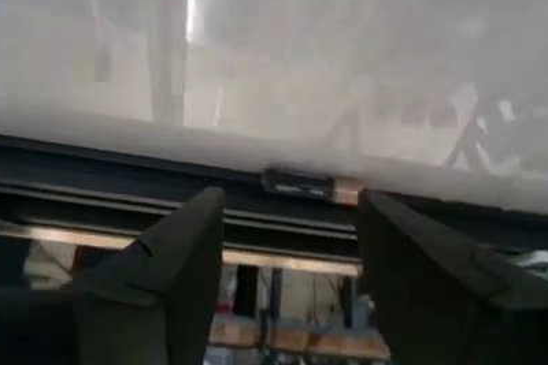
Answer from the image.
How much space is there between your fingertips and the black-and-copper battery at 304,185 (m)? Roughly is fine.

0.08 meters

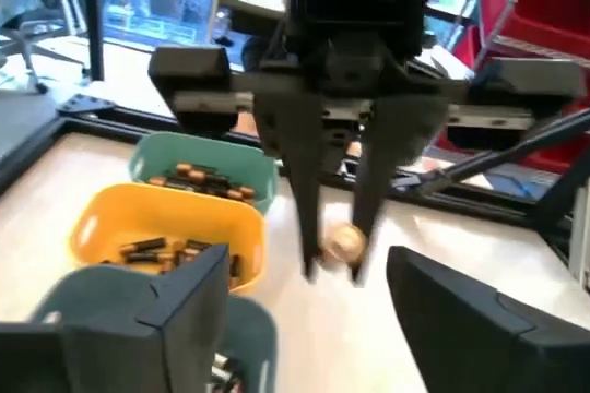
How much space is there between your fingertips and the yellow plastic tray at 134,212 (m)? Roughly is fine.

0.27 meters

